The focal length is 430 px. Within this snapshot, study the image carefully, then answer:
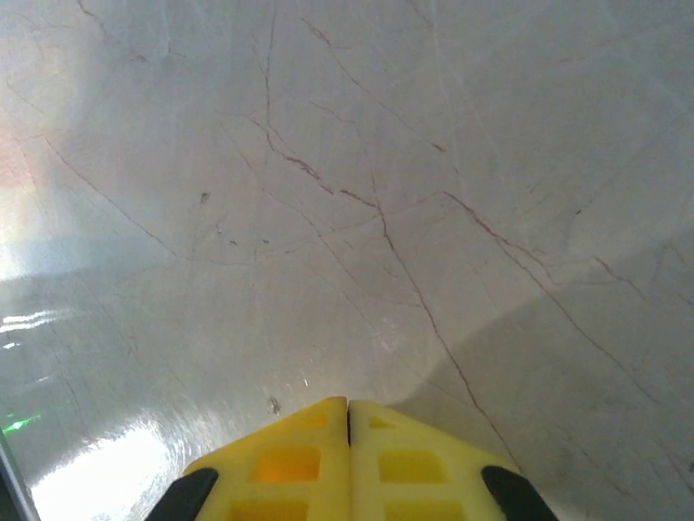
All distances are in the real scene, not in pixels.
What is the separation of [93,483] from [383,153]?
0.180 metres

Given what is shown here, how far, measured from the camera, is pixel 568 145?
0.070m

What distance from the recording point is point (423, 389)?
8.9 cm

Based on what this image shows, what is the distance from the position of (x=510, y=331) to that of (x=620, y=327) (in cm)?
1.7

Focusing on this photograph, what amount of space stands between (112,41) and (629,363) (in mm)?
164

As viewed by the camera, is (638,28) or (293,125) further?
(293,125)

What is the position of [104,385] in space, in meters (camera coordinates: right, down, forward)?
(-0.090, 0.047, 0.161)

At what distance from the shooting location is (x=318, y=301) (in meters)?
0.102

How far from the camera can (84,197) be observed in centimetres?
15.5

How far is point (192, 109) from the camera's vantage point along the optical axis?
11.9 cm

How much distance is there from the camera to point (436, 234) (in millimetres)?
84

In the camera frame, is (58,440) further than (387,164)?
Yes

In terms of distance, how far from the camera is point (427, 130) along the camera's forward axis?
0.083 meters

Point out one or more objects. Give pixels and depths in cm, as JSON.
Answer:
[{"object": "desk", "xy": [325, 163], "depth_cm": 9.7}]

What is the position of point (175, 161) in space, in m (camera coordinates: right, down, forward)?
(-0.049, -0.030, 0.126)

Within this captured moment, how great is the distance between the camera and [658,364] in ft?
0.219

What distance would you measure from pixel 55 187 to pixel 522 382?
178 mm

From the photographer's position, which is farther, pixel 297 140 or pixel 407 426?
pixel 297 140
